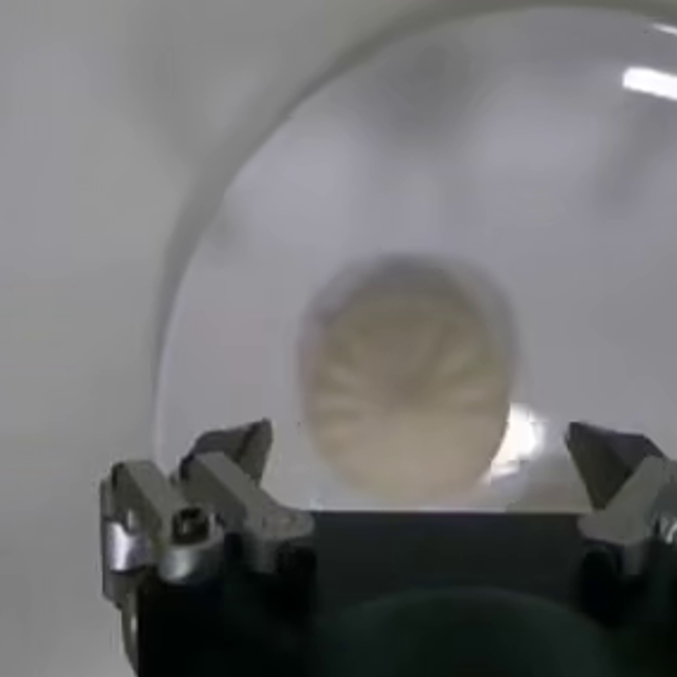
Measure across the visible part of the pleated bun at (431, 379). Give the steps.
Real size ~ 8.5 cm
Endpoints: (301, 379), (511, 379)
Size in the image = 511 - 301 = 210 px
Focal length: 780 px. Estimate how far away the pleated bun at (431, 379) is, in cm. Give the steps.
Distance from the camera = focal length * real size / size in the image = 780 * 8.5 / 210 = 31.6 cm
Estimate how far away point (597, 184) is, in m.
0.319
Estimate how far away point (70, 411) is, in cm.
31.5
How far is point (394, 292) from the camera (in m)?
0.317
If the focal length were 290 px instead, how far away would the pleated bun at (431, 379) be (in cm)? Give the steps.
Distance from the camera = focal length * real size / size in the image = 290 * 8.5 / 210 = 11.7 cm
